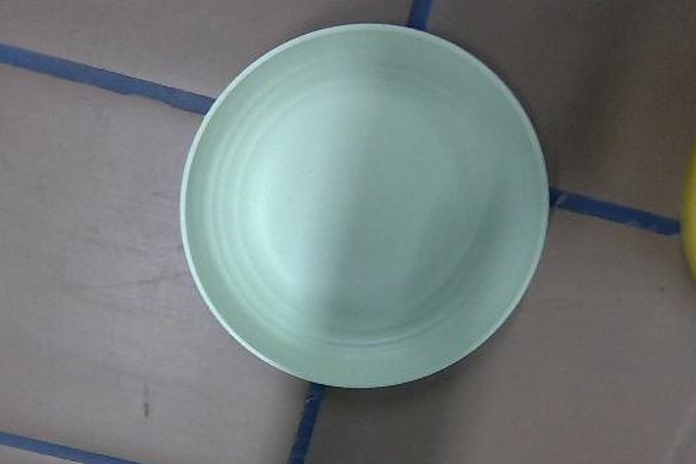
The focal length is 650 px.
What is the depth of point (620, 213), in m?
0.38
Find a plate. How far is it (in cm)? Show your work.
Pixel: (363, 187)
Edge pixels: (182, 205), (547, 205)
Size in the image = 547 - 182 = 365 px
Physical size ≈ 19.9 cm
Distance = focal length × physical size / size in the image = 650 × 19.9 / 365 = 35.4 cm
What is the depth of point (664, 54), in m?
0.35
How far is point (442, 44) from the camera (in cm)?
33.0
